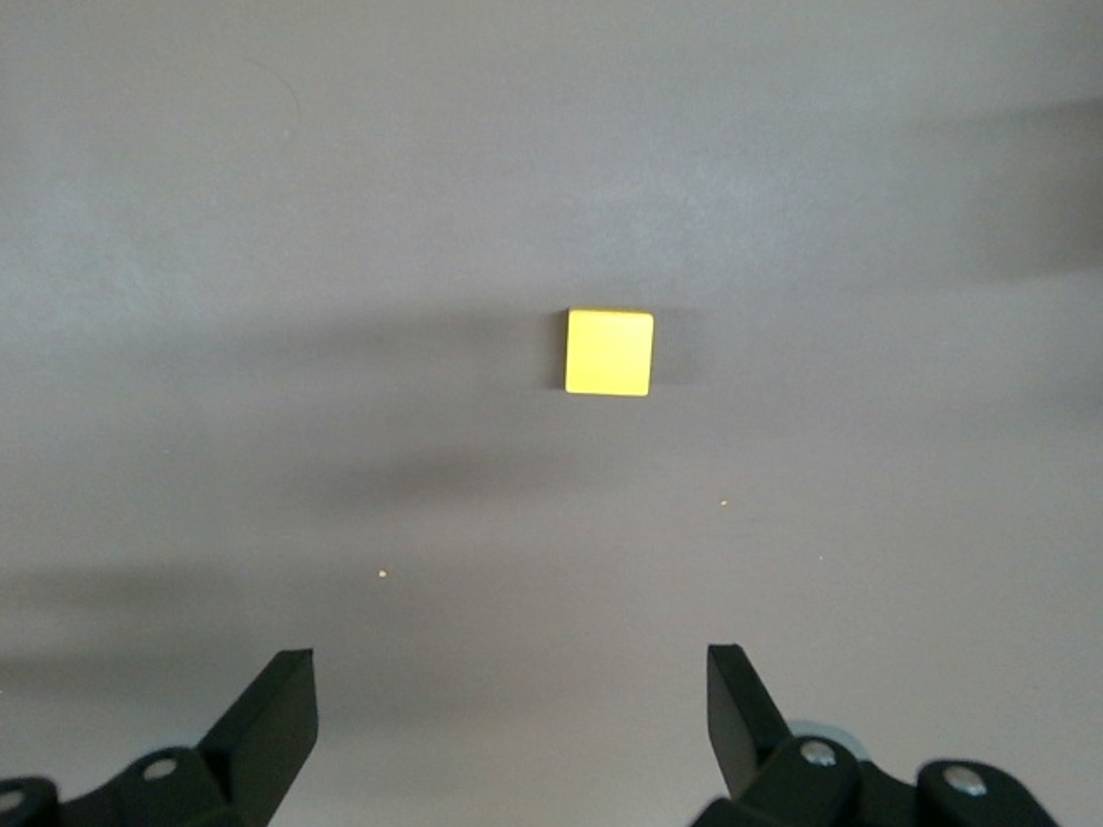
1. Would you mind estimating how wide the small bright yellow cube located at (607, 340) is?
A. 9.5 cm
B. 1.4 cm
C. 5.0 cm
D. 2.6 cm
C
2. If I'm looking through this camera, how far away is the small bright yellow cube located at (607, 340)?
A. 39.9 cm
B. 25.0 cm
A
